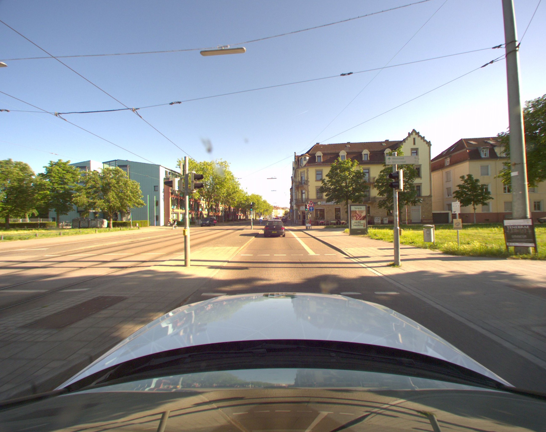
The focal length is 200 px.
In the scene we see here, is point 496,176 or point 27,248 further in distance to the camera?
point 496,176

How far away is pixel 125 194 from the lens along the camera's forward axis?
95.2ft

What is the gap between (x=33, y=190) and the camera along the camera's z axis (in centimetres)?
2901

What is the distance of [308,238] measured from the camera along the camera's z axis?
48.9 feet

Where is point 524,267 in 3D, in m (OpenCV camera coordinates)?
(6.60, 1.38, 5.45)

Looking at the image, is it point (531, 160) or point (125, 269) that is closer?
point (125, 269)

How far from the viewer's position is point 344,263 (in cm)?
685

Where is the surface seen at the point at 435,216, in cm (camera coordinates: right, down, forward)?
(2974, 39, 3822)

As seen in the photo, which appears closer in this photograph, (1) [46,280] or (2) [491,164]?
(1) [46,280]

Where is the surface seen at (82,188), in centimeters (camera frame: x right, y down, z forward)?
(-2668, -353, 2807)

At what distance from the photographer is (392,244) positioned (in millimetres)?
10216

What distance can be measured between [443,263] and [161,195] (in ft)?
163

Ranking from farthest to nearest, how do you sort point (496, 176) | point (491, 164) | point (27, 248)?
point (491, 164) > point (496, 176) > point (27, 248)

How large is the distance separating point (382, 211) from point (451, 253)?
34.0 m

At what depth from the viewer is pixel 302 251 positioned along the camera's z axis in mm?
9326

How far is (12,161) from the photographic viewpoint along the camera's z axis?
103ft

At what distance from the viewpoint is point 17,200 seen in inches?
1165

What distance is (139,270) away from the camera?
614 cm

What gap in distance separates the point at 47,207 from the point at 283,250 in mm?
38877

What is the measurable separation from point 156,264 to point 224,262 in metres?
2.27

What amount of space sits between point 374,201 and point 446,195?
60.7 ft

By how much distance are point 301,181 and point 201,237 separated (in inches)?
1129

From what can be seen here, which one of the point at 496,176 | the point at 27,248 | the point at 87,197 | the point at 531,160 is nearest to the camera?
the point at 27,248
